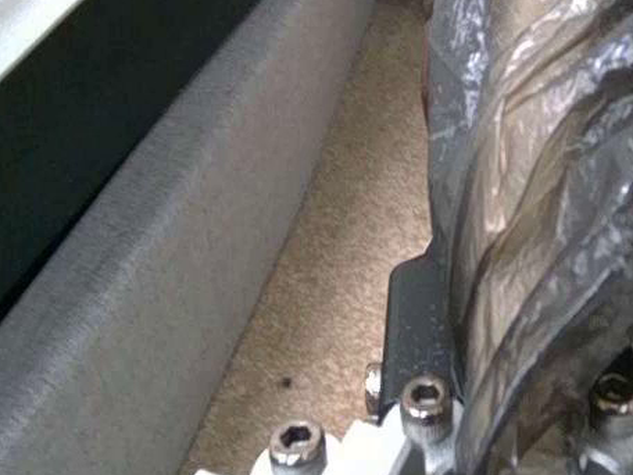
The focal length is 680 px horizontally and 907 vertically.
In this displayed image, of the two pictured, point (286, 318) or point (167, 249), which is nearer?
point (167, 249)

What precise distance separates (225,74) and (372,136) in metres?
0.234

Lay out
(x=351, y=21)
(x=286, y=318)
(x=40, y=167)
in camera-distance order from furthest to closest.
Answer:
(x=351, y=21) > (x=286, y=318) > (x=40, y=167)

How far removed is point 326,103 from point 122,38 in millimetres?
305

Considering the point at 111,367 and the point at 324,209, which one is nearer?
the point at 111,367

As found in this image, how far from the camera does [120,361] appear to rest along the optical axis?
44.3cm

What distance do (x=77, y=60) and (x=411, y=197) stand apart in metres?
0.361

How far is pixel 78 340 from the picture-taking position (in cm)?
41.1

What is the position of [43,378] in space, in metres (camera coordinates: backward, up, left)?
(-0.395, -0.056, 0.143)

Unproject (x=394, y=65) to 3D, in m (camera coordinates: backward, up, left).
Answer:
(-0.771, 0.148, -0.091)

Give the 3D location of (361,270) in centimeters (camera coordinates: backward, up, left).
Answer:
(-63.0, -2.2, -4.3)

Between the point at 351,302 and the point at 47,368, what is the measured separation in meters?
0.277

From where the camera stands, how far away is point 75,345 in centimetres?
40.8

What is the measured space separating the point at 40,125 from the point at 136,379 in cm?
14.1

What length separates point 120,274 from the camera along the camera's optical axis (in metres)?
0.432

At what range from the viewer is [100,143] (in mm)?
433

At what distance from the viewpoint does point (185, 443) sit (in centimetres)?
53.9

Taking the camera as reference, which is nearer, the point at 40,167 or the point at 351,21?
the point at 40,167

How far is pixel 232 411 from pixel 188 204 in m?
0.153

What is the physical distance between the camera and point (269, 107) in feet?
1.855

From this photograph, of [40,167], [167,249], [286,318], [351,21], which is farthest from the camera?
[351,21]

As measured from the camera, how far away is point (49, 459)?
0.404 metres

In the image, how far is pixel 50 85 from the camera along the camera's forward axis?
37.9 cm
